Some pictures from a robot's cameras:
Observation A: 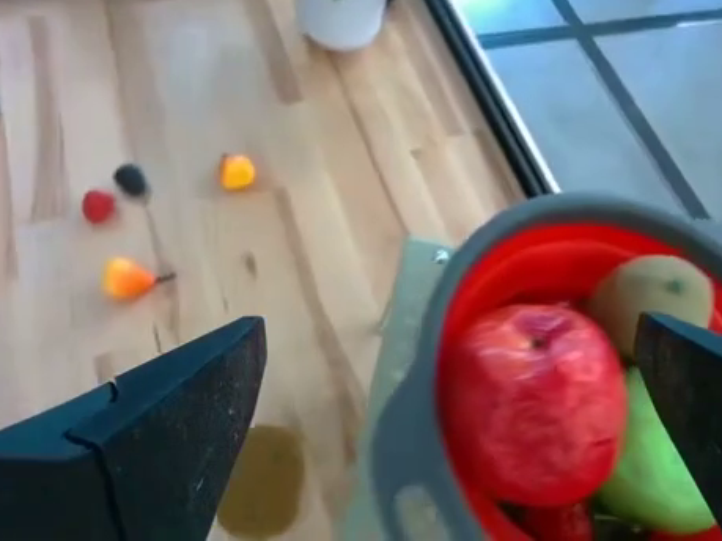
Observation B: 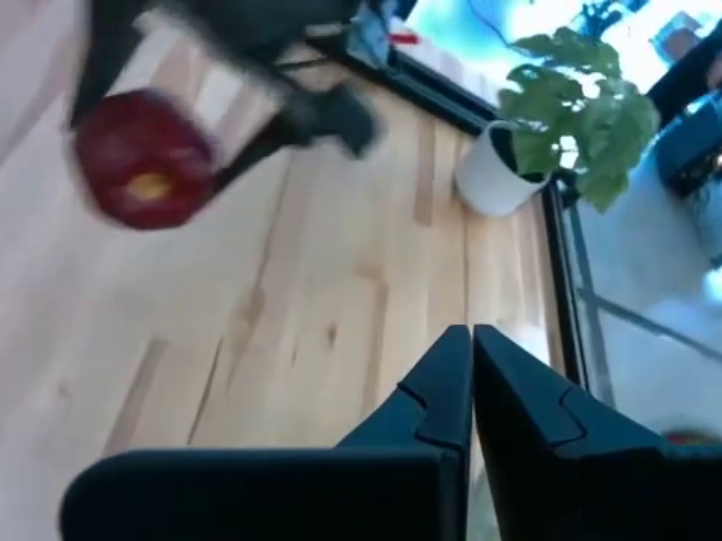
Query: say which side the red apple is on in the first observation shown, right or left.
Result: right
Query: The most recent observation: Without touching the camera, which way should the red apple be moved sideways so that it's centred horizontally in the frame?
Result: right
